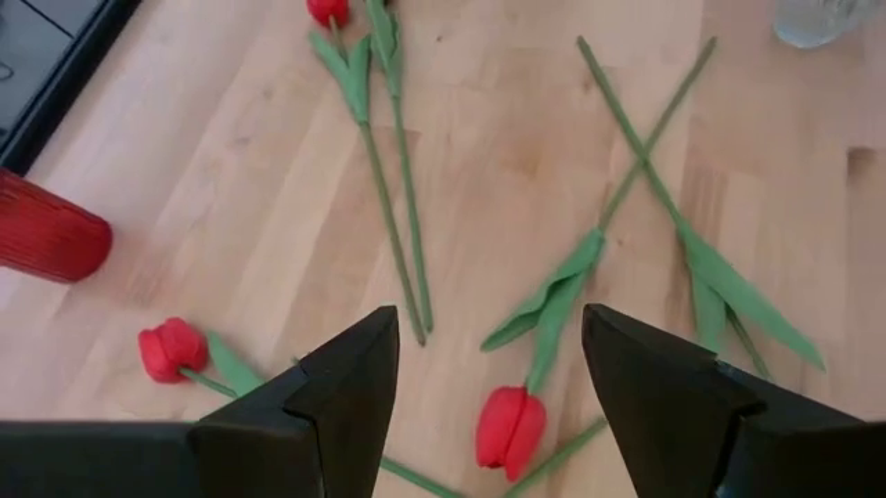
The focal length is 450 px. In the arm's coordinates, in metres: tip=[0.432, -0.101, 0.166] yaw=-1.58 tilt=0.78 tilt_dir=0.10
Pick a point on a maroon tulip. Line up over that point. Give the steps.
Maroon tulip: pixel (512, 417)
Going straight down, the gripper lands at: (497, 398)
Error right in the picture ≈ 0.007 m
Error up in the picture ≈ -0.010 m
Picture right, in the arm's axes = (cos(yaw), sin(yaw)) = (cos(-1.58), sin(-1.58)) = (-0.009, -1.000)
Picture up, in the arm's axes = (-sin(yaw), cos(yaw)) = (1.000, -0.009)
Move = error right * picture right + error up * picture up = 0.007 * (-0.009, -1.000) + (-0.010) * (1.000, -0.009) = (-0.010, -0.007) m
Target = tip + move = (0.432, -0.101) + (-0.010, -0.007) = (0.422, -0.108) m
Distance to move = sqrt((-0.010)^2 + (-0.007)^2) = 0.012 m
Lined up before moving (within 0.02 m)? 0.012 < 0.02, so yes
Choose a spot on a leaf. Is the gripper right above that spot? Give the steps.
Leaf: pixel (583, 257)
Going straight down, the gripper lands at: (497, 398)
Error right in the picture ≈ 0.056 m
Error up in the picture ≈ 0.083 m
Picture right, in the arm's axes = (cos(yaw), sin(yaw)) = (cos(-1.58), sin(-1.58)) = (-0.009, -1.000)
Picture up, in the arm's axes = (-sin(yaw), cos(yaw)) = (1.000, -0.009)
Move = error right * picture right + error up * picture up = 0.056 * (-0.009, -1.000) + 0.083 * (1.000, -0.009) = (0.082, -0.057) m
Target = tip + move = (0.432, -0.101) + (0.082, -0.057) = (0.514, -0.158) m
Distance to move = sqrt(0.082^2 + (-0.057)^2) = 0.100 m
Lined up (within 0.02 m)? 0.100 >= 0.02, so no
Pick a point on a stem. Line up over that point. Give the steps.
Stem: pixel (364, 125)
Going straight down, the gripper lands at: (497, 398)
Error right in the picture ≈ -0.094 m
Error up in the picture ≈ 0.211 m
Picture right, in the arm's axes = (cos(yaw), sin(yaw)) = (cos(-1.58), sin(-1.58)) = (-0.009, -1.000)
Picture up, in the arm's axes = (-sin(yaw), cos(yaw)) = (1.000, -0.009)
Move = error right * picture right + error up * picture up = -0.094 * (-0.009, -1.000) + 0.211 * (1.000, -0.009) = (0.212, 0.092) m
Target = tip + move = (0.432, -0.101) + (0.212, 0.092) = (0.644, -0.009) m
Distance to move = sqrt(0.212^2 + 0.092^2) = 0.231 m
Lined up before moving (within 0.02 m)? 0.231 >= 0.02, so no
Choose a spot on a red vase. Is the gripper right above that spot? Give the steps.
Red vase: pixel (57, 237)
Going straight down, the gripper lands at: (497, 398)
Error right in the picture ≈ -0.305 m
Error up in the picture ≈ 0.114 m
Picture right, in the arm's axes = (cos(yaw), sin(yaw)) = (cos(-1.58), sin(-1.58)) = (-0.009, -1.000)
Picture up, in the arm's axes = (-sin(yaw), cos(yaw)) = (1.000, -0.009)
Move = error right * picture right + error up * picture up = -0.305 * (-0.009, -1.000) + 0.114 * (1.000, -0.009) = (0.117, 0.304) m
Target = tip + move = (0.432, -0.101) + (0.117, 0.304) = (0.549, 0.203) m
Distance to move = sqrt(0.117^2 + 0.304^2) = 0.326 m
Lined up (within 0.02 m)? 0.326 >= 0.02, so no
